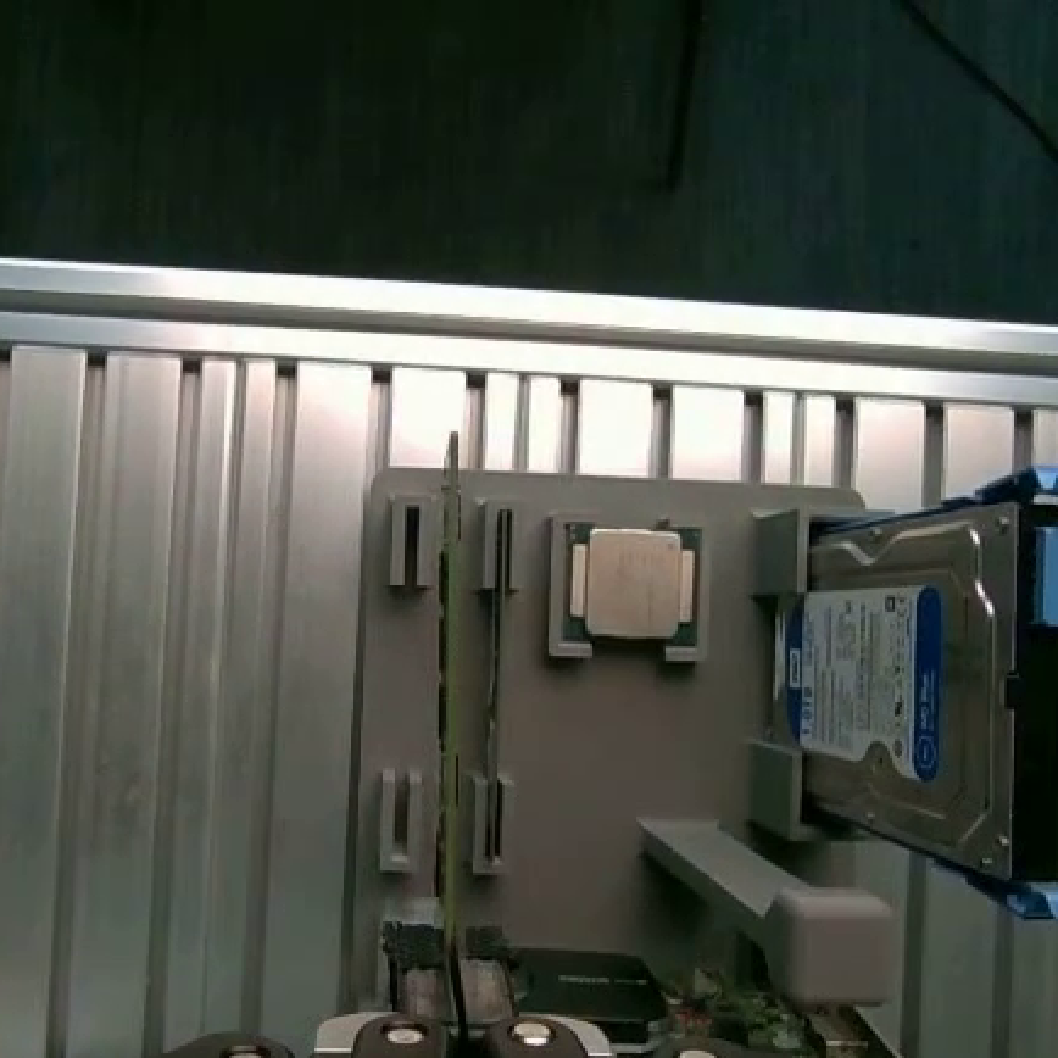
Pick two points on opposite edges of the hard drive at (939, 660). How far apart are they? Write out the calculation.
Actual size ≈ 10.3 cm
Edge pixels: (922, 848), (953, 506)
Size in the image = √((953 - 922)² + (848 - 506)²) = 343 px
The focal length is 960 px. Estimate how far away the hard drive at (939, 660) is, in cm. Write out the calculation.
Depth = focal length × actual size / size in the image = 960 × 10.3 / 343 = 28.8 cm
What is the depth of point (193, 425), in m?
0.41
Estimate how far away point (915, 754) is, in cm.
29.1
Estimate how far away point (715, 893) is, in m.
0.31
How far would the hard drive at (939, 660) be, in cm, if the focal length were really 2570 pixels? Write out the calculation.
Depth = focal length × actual size / size in the image = 2570 × 10.3 / 343 = 77.2 cm
